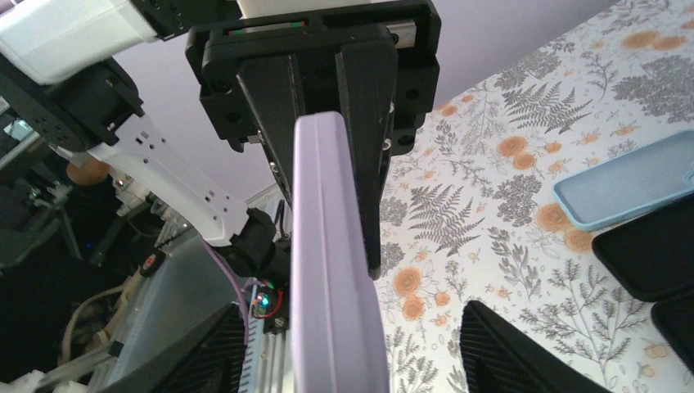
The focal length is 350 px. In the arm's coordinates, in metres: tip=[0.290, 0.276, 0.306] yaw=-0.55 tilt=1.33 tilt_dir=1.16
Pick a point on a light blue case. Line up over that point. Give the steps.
Light blue case: pixel (623, 188)
Going straight down, the gripper lands: below the image
Error right in the image ≈ 0.170 m
Error up in the image ≈ 0.250 m
Image right, in the arm's axes = (cos(yaw), sin(yaw)) = (cos(-0.55), sin(-0.55)) = (0.853, -0.523)
Image up, in the arm's axes = (-sin(yaw), cos(yaw)) = (0.523, 0.853)
Move = error right × image right + error up × image up = 0.170 × (0.853, -0.523) + 0.250 × (0.523, 0.853) = (0.276, 0.124) m
Goal = tip + move = (0.290, 0.276) + (0.276, 0.124) = (0.566, 0.400) m
Distance to move = √(0.276² + 0.124²) = 0.303 m
Lined up before moving (within 0.02 m)? 0.303 ≥ 0.02, so no
